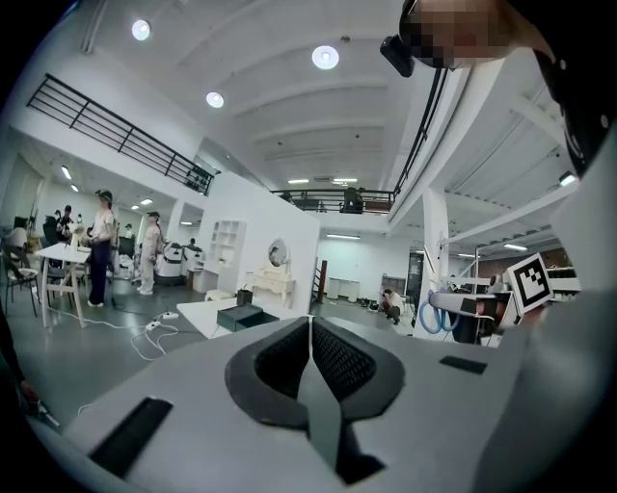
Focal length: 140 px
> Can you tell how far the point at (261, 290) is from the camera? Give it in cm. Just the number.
308
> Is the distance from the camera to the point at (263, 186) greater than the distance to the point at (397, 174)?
Yes
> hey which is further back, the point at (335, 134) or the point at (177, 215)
point at (335, 134)
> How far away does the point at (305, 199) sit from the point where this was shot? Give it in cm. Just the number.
476
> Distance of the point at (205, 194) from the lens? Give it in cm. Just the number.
429
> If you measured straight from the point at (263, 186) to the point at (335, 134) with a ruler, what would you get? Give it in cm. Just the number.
423
